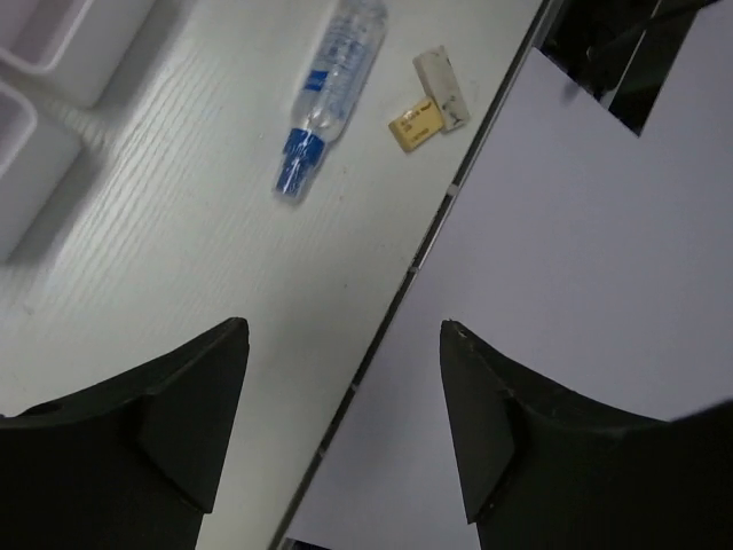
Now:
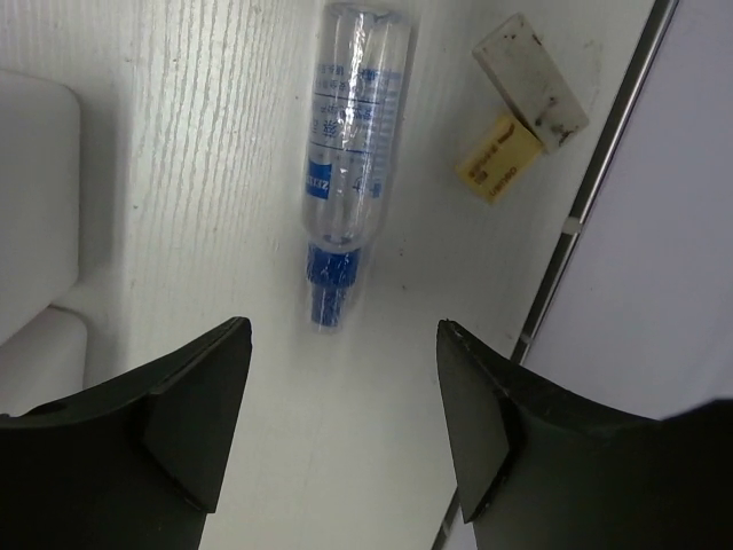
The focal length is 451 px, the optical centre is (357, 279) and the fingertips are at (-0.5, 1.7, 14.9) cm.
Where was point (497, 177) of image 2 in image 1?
[417, 130]
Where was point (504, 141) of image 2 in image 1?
[424, 110]
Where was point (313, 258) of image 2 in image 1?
[292, 136]
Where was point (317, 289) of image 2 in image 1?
[289, 158]
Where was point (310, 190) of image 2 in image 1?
[308, 87]
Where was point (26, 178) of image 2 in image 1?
out of view
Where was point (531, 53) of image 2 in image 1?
[445, 67]
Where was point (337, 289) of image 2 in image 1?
[303, 161]
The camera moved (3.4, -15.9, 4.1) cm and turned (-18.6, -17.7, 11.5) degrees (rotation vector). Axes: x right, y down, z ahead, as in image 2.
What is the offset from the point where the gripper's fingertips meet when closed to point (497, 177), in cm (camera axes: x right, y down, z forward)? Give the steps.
Same point in image 1: (417, 130)
Lens distortion: small
Corrected for the turn = (417, 130) rotated by (18.6, 17.7, -11.5) degrees = (539, -115)
Parallax in y = -115 - 177 = -292 px
Pixels from centre = -115 - 279 = -394 px
Depth = (focal length * move down - pixels from centre * move ahead) / parallax = (451 * (-15.9) - (-394) * 4.1) / (-292) = (-7170.9 - (-1615.4)) / (-292) = -5555.5 / (-292) = 19.0 cm
Right of the camera = (x - centre x) * depth / focal length = (497 - 357) * 19.0 / 451 = 5.9 cm
Down from the camera = (y - centre y) * depth / focal length = (177 - 279) * 19.0 / 451 = -4.3 cm
From the fingertips = (right, down, depth) - fingertips = (5.9, -4.3, 19.0) - (-0.5, 1.7, 14.9) = (6.4, -6.0, 4.1) cm
Would closing now pinch that exact spot? no
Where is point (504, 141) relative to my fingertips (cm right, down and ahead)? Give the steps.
Same point in image 1: (424, 110)
Lens distortion: small
Corrected for the turn = (424, 110) rotated by (18.6, 17.7, -11.5) degrees = (546, -150)
Parallax in y = -150 - 141 = -291 px
Pixels from centre = -150 - 279 = -429 px
Depth = (focal length * move down - pixels from centre * move ahead) / parallax = (451 * (-15.9) - (-429) * 4.1) / (-291) = (-7170.9 - (-1758.9)) / (-291) = -5412 / (-291) = 18.6 cm
Right of the camera = (x - centre x) * depth / focal length = (504 - 357) * 18.6 / 451 = 6.1 cm
Down from the camera = (y - centre y) * depth / focal length = (141 - 279) * 18.6 / 451 = -5.7 cm
From the fingertips = (right, down, depth) - fingertips = (6.1, -5.7, 18.6) - (-0.5, 1.7, 14.9) = (6.6, -7.4, 3.7) cm
Would closing now pinch that exact spot? no
